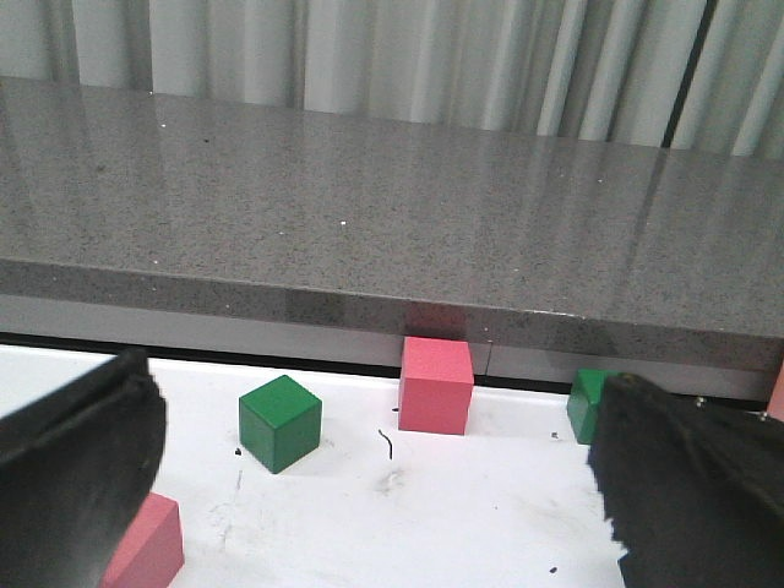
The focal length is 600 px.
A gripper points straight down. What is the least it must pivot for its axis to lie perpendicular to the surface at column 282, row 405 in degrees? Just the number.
1
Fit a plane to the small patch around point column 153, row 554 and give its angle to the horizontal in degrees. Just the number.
90
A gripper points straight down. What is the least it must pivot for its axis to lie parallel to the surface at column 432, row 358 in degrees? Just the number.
90
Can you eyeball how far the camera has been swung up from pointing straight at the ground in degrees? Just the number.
59
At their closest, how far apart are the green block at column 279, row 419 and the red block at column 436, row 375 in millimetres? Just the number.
70
